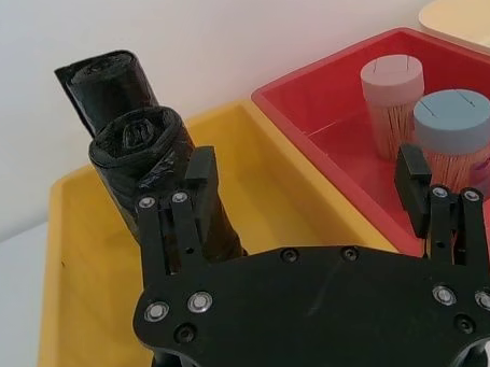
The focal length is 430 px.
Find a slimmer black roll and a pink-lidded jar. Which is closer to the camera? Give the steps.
Slimmer black roll: at (105, 85), depth ~ 25.3 cm
Pink-lidded jar: at (392, 80), depth ~ 33.3 cm
Depths: 25.3 < 33.3
Answer: slimmer black roll
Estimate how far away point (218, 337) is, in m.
0.092
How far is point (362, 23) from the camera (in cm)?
51.5
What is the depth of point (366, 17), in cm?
51.4
